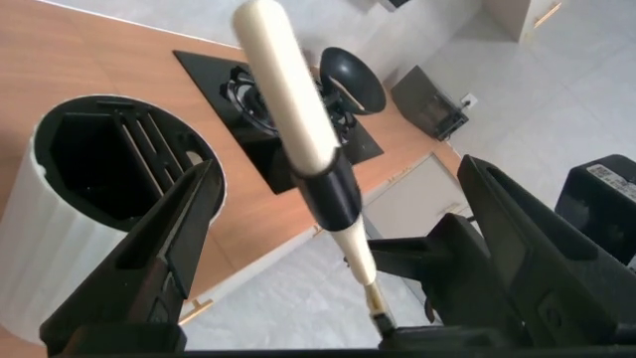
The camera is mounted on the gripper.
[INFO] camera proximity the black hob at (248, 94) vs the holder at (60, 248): The holder
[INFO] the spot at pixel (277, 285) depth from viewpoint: 61.7 inches
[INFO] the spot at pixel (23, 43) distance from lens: 18.7 inches
